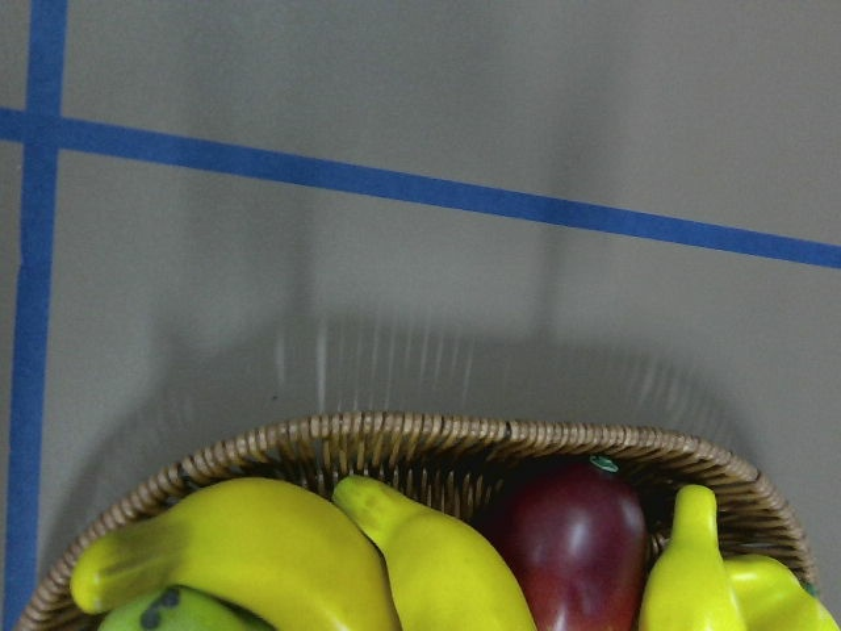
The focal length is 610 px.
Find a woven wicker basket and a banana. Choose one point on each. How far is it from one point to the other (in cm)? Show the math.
Woven wicker basket: pixel (448, 463), depth ~ 23.0 cm
Banana: pixel (451, 579), depth ~ 17.7 cm
Offset across the image ~ 2.1 cm
Depth offset = 23.0 - 17.7 = 5.3 cm
Total distance = sqrt(offset across the image**2 + depth offset**2) = sqrt(2.1**2 + 5.3**2) = 5.7 cm
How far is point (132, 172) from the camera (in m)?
0.20
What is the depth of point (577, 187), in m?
0.24
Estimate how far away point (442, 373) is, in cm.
23.9
